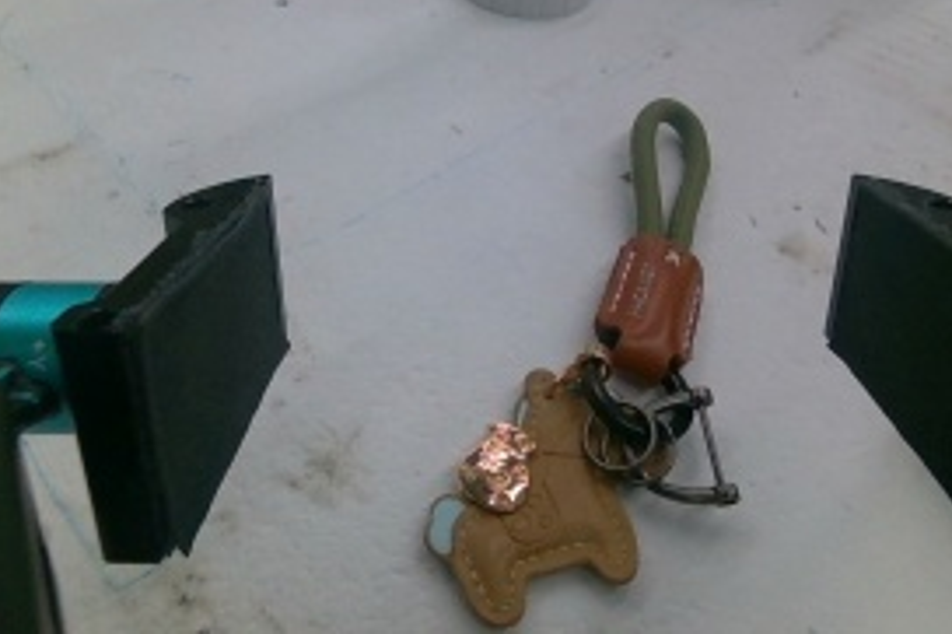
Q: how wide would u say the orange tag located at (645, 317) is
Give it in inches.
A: 0.9
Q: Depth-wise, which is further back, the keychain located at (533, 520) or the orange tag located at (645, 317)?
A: orange tag
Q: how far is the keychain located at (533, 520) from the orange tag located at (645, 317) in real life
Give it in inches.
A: 2.2
